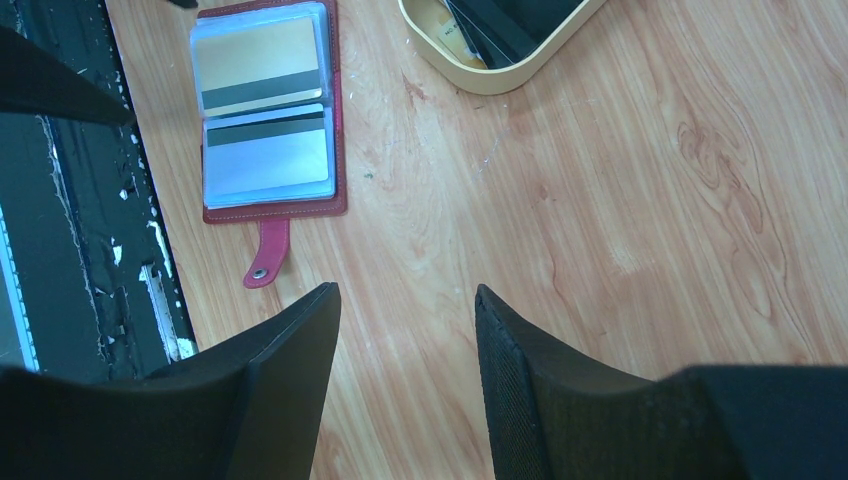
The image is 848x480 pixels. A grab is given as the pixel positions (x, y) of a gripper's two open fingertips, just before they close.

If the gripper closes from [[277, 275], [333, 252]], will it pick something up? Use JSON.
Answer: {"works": false, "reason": "finger_hits_object"}

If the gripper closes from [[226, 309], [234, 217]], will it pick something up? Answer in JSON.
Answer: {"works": false, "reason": "misses"}

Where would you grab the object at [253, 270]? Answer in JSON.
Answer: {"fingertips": [[242, 268], [298, 264]]}

